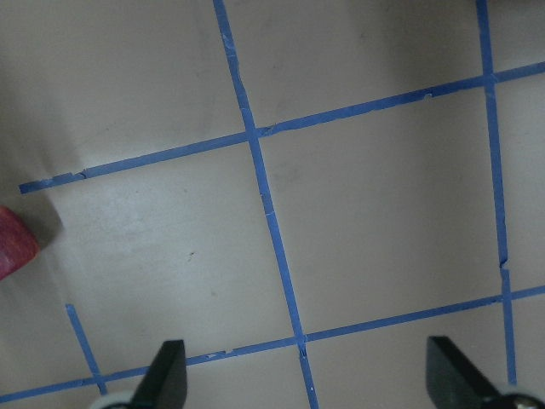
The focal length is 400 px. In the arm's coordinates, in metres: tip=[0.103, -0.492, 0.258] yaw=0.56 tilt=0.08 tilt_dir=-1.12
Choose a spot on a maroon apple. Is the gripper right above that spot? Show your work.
Maroon apple: at (20, 247)
Spot straight below the gripper: (288, 212)
Offset right in the picture ≈ -0.265 m
Offset up in the picture ≈ -0.022 m
Picture right, in the arm's axes = (cos(yaw), sin(yaw)) = (cos(0.56), sin(0.56)) = (0.847, 0.531)
Picture up, in the arm's axes = (-sin(yaw), cos(yaw)) = (-0.531, 0.847)
Move = offset right · picture right + offset up · picture up = -0.265 · (0.847, 0.531) + (-0.022) · (-0.531, 0.847) = (-0.213, -0.159) m
Target = tip + move = (0.103, -0.492) + (-0.213, -0.159) = (-0.110, -0.651) m
Distance to move = √((-0.213)² + (-0.159)²) = 0.266 m
Lined up (within 0.02 m)? 0.266 ≥ 0.02, so no
